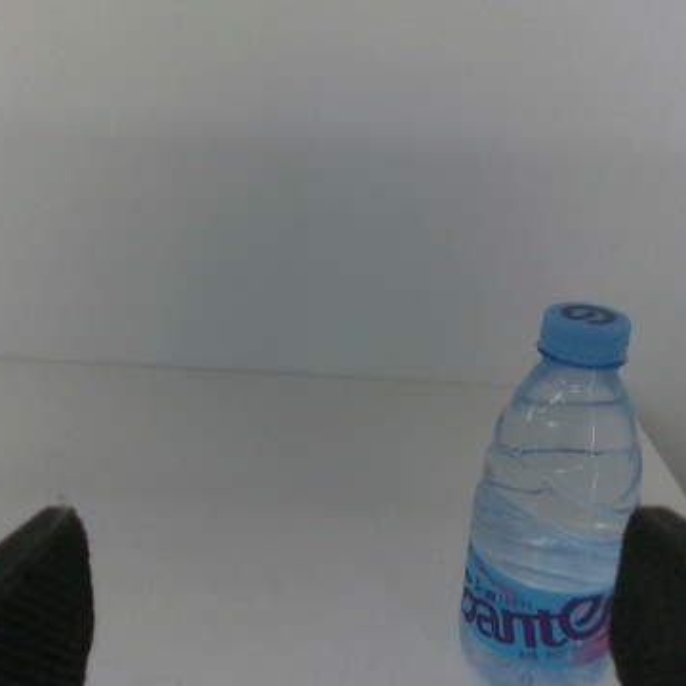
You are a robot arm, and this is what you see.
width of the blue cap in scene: 0.030 metres
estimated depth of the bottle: 0.326 metres
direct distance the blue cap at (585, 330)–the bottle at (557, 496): 0.065 metres
